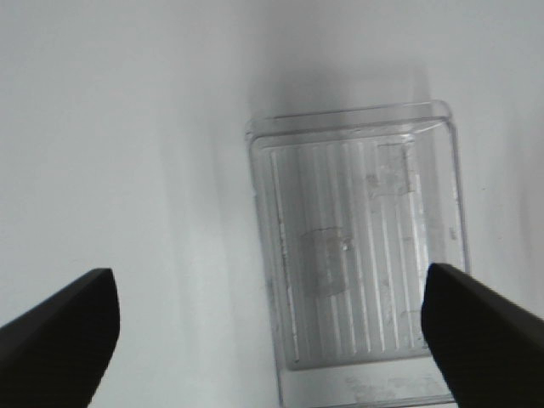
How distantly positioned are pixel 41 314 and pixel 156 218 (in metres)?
0.23

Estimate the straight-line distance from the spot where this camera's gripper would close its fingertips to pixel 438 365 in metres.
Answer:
0.05

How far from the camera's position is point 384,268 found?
32.0 cm

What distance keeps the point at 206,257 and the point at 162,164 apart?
0.08m

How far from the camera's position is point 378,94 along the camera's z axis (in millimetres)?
315

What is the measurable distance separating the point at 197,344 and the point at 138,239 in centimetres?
9.2

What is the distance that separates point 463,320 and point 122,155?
0.875ft

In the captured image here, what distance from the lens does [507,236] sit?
12.75 inches

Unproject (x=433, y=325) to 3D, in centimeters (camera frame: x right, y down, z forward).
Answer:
(4.4, 3.8, 11.5)

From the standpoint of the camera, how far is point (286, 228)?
0.32 meters

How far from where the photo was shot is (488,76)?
31.8cm

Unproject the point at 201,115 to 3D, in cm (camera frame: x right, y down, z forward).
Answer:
(-5.1, -5.2, 31.1)

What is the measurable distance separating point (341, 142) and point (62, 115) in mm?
205

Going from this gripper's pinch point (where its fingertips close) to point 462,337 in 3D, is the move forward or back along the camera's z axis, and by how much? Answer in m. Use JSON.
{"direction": "back", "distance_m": 0.020}

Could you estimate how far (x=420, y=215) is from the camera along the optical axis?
31.9cm

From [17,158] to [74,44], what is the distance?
9.2 cm

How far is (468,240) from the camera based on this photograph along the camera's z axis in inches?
12.73

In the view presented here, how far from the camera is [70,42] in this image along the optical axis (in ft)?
1.00

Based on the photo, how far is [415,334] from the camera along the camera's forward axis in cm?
32.4

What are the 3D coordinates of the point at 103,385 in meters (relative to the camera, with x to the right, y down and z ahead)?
(-0.125, 0.150, 0.318)

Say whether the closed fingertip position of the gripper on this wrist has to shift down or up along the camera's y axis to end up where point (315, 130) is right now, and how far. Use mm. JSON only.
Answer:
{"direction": "up", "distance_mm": 73}

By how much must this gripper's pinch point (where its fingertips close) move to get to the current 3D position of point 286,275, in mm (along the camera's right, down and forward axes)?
(13, 37, 198)
